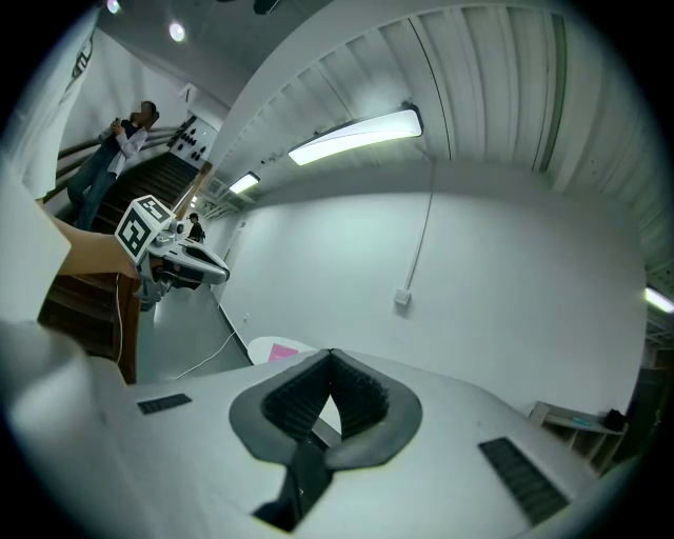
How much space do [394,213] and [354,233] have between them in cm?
36.3

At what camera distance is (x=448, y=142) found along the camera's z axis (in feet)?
2.903

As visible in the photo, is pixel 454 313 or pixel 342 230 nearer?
pixel 454 313

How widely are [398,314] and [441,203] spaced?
829mm

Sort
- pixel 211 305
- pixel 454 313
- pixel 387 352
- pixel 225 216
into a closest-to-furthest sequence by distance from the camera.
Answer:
pixel 454 313
pixel 387 352
pixel 211 305
pixel 225 216

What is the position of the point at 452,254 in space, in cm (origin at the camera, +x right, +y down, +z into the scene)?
(70.5, -9.1, 83.9)

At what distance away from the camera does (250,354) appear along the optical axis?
0.680 meters

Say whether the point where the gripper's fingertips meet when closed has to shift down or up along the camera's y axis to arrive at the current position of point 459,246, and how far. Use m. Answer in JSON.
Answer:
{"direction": "up", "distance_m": 0.190}

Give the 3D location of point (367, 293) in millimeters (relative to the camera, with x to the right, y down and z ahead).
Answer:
(214, 166, 1081)

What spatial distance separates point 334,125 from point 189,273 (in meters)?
1.658

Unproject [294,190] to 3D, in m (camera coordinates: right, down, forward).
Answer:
(-0.645, -1.226, 2.266)

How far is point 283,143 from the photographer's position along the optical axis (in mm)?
1546

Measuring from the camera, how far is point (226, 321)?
87.64 inches

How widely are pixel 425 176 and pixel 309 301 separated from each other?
1449mm

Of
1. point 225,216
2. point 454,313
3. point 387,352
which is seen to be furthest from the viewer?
point 225,216

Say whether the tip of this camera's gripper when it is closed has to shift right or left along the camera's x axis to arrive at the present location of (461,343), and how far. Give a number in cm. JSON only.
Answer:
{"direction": "right", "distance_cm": 67.0}

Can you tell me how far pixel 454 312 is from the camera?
742 millimetres

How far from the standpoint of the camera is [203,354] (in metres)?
1.290

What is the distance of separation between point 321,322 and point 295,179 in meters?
2.169

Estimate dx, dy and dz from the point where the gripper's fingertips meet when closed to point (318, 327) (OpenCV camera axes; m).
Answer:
(-0.132, 0.411, 1.103)

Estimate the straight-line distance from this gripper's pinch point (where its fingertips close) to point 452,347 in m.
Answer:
0.930

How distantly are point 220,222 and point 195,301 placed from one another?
3778 millimetres

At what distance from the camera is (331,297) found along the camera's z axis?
4.061 feet

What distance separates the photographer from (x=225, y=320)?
2.264m

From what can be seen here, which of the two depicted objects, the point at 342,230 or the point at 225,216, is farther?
the point at 225,216

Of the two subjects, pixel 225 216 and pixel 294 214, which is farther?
pixel 225 216

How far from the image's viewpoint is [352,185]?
60.62 inches
